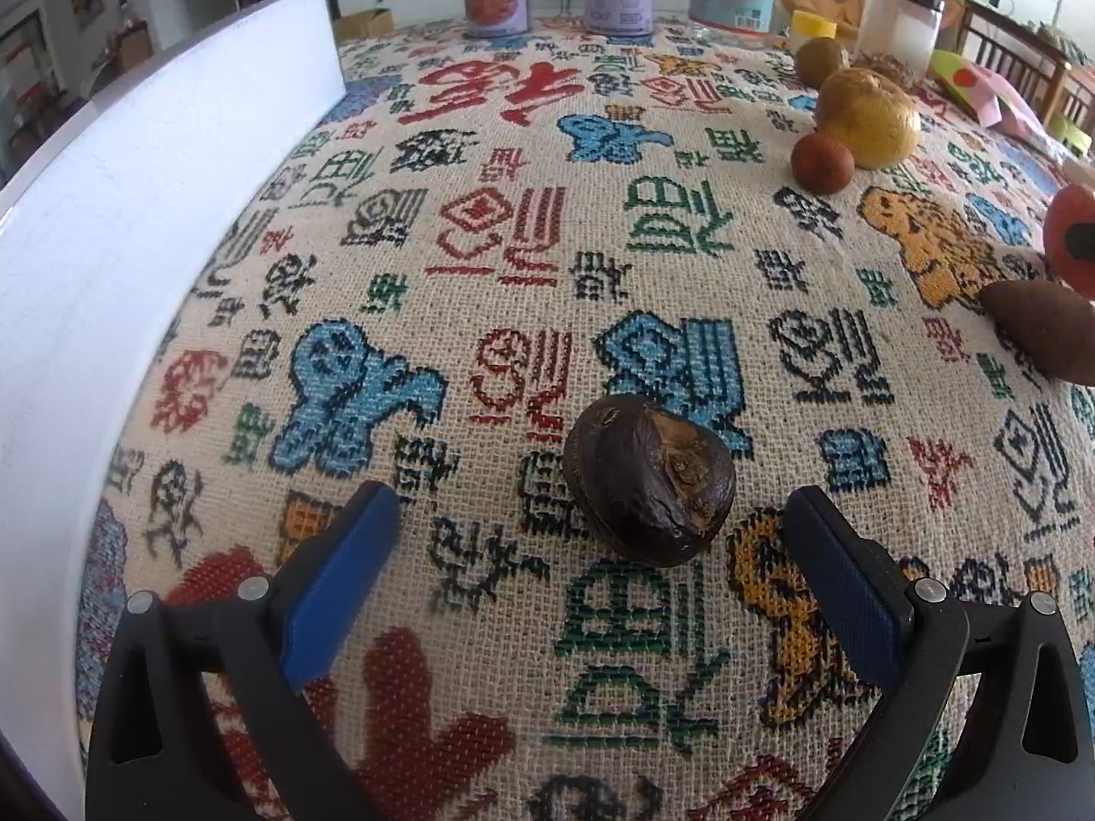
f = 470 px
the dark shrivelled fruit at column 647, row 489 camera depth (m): 0.087
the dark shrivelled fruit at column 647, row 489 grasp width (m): 0.039
